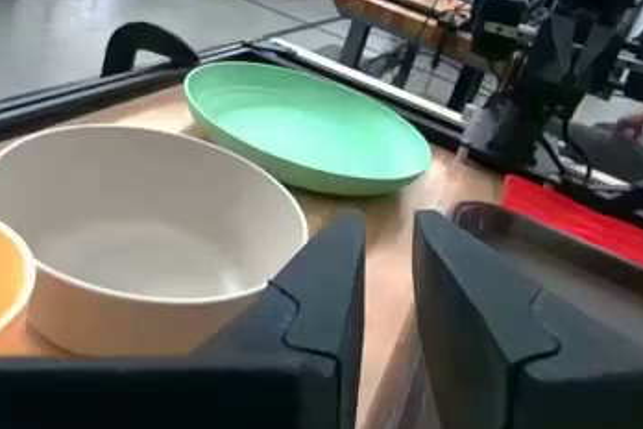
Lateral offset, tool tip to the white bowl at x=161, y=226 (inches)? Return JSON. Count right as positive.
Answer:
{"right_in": -5.0}
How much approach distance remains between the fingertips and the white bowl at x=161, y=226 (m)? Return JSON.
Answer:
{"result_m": 0.253}
